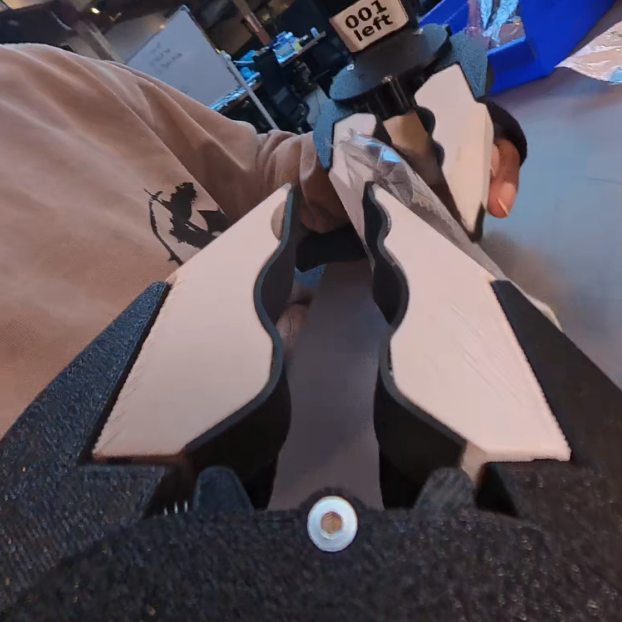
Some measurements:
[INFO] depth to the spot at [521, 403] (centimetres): 7.1
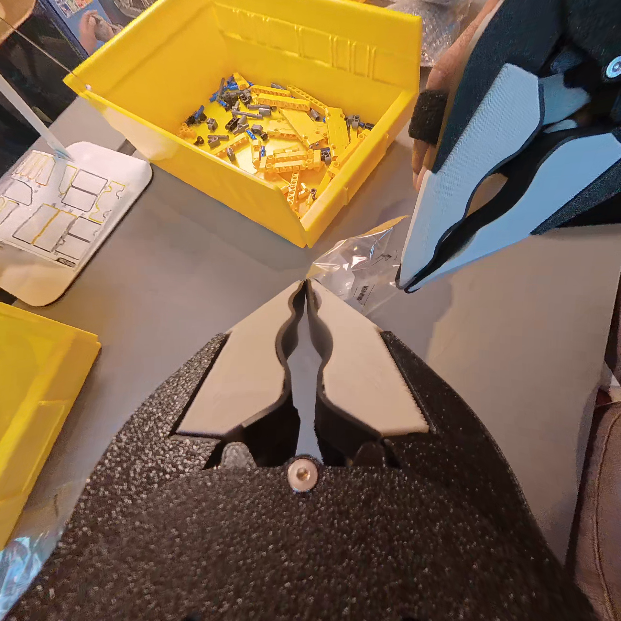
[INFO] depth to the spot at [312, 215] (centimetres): 23.9
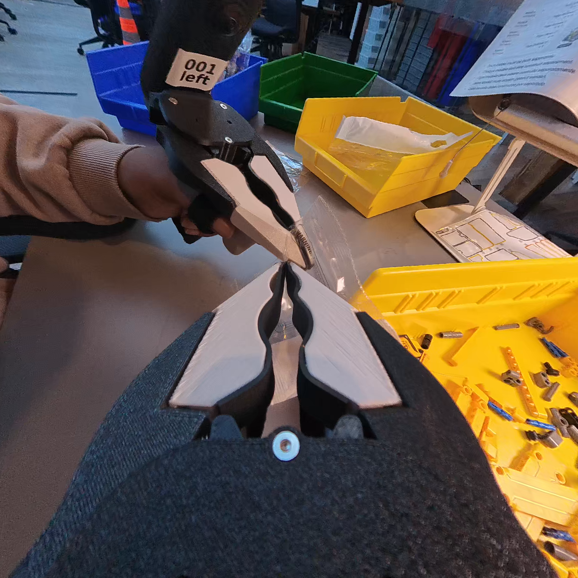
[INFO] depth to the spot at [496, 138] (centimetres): 42.5
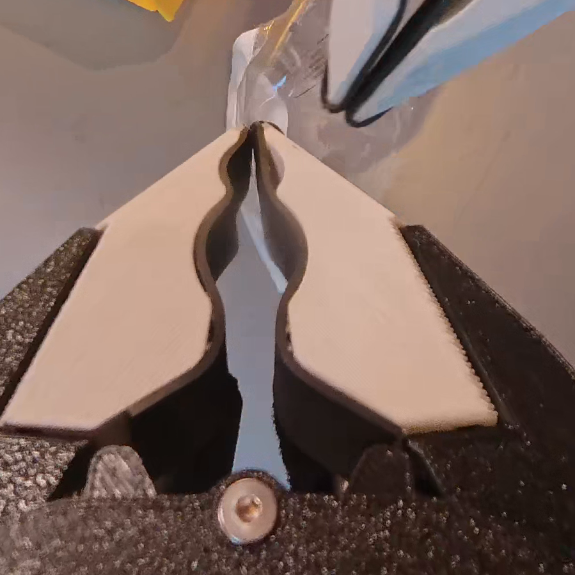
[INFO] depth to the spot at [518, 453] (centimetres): 6.8
